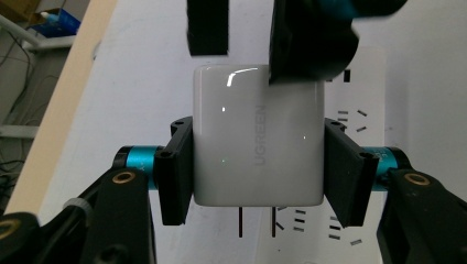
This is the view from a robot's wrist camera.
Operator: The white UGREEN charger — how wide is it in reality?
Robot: 1.7 inches.
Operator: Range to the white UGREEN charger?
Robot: 3.0 inches.
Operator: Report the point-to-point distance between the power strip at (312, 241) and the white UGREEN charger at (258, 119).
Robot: 5.5 inches.
